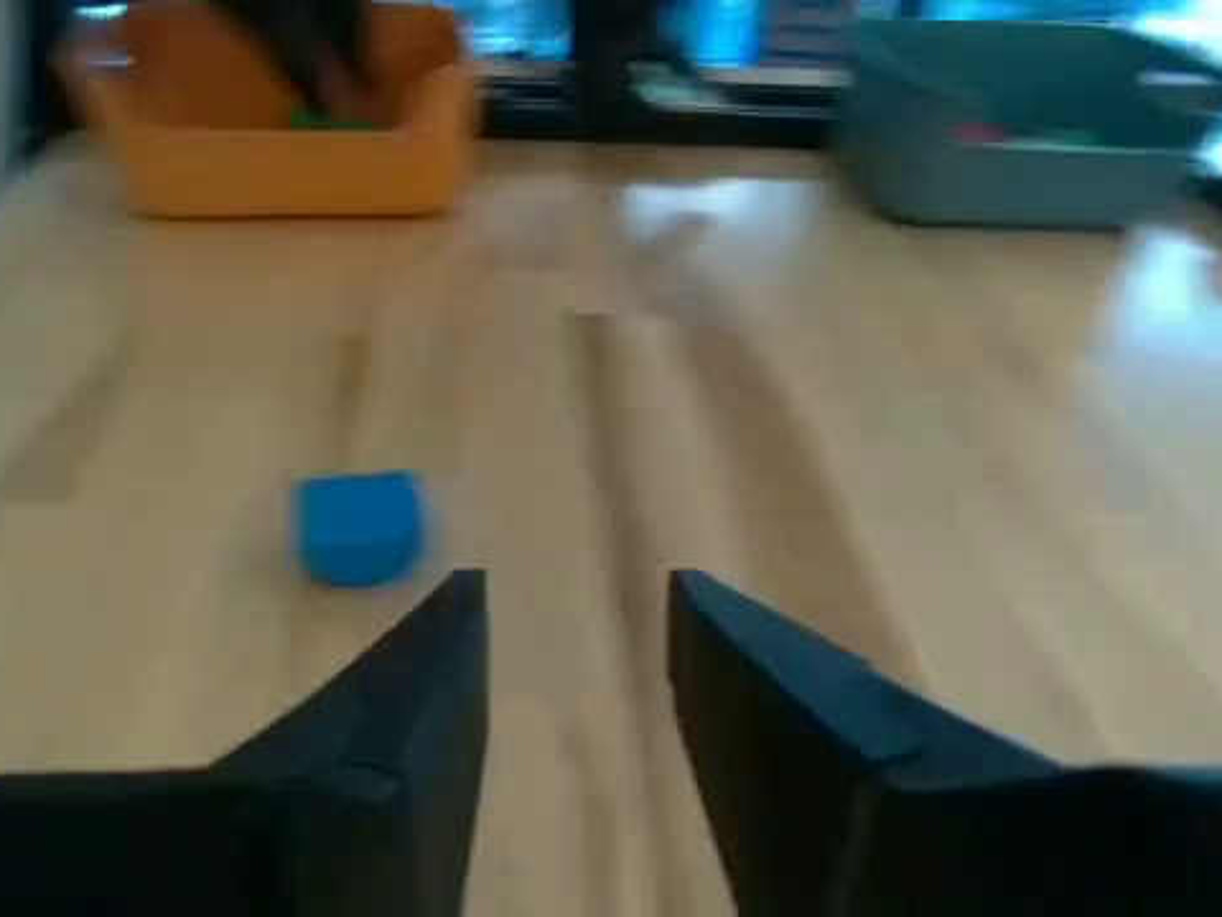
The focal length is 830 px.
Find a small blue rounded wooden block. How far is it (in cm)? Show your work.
Position in the image: (360, 520)
Opposite edges: (299, 535), (424, 525)
Span in pixels = sqrt((424 - 299)^2 + (535 - 525)^2) = 125 px
Actual span: about 3.7 cm
Distance = focal length * actual span / span in pixels = 830 * 3.7 / 125 = 24.6 cm
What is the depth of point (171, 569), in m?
0.26
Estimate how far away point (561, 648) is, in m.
0.24
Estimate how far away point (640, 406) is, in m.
0.34
